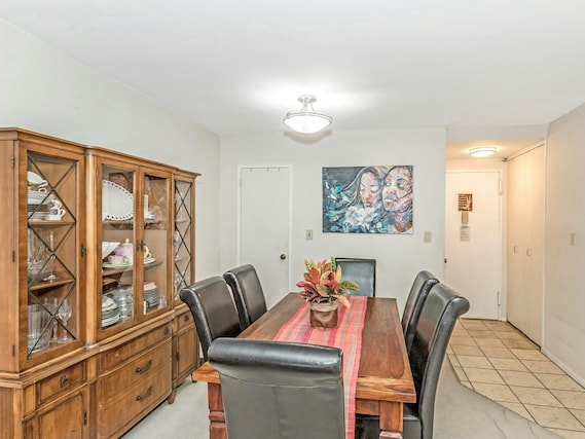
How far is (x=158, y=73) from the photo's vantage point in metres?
2.64

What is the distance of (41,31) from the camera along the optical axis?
2038mm

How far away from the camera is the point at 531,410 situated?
2858mm

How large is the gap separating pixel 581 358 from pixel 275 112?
344 cm

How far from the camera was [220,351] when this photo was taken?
1.18m

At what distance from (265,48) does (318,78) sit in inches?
22.2

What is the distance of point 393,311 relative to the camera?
2.64m

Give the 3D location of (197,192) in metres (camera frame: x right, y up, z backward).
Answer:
(-1.02, 0.29, -4.11)

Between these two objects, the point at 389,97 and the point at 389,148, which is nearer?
the point at 389,97

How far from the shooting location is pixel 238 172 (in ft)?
15.0

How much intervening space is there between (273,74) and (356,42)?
2.22ft

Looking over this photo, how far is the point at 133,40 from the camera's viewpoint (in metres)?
2.14

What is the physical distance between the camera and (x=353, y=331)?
2.14 meters

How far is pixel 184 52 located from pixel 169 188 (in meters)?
1.04

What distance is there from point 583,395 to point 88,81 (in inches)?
172

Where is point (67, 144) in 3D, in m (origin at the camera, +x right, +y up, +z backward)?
(-1.13, 0.38, -1.92)

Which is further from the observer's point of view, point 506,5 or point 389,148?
point 389,148

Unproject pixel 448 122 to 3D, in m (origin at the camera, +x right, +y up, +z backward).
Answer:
(1.61, 1.00, -3.97)

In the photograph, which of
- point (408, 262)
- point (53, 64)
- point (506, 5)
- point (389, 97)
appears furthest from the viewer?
point (408, 262)

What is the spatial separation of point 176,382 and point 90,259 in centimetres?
141

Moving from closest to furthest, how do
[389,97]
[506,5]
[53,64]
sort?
[506,5], [53,64], [389,97]

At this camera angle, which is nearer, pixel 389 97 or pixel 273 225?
pixel 389 97

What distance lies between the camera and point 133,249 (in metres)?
2.50
